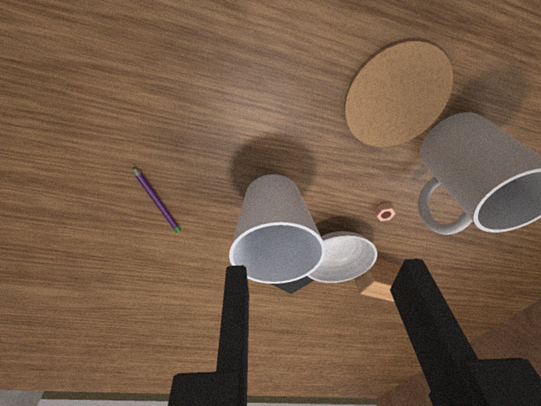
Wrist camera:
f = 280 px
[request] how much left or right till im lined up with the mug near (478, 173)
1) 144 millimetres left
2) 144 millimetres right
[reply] 2)
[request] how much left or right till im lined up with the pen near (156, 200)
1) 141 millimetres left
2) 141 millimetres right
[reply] 1)
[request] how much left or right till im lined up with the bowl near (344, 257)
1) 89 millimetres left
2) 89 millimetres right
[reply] 2)
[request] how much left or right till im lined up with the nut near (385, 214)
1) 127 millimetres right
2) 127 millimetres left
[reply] 1)
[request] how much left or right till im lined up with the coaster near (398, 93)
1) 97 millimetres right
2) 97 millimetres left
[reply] 1)
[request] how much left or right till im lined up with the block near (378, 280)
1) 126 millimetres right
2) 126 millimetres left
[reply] 1)
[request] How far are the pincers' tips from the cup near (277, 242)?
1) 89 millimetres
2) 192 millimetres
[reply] 2)
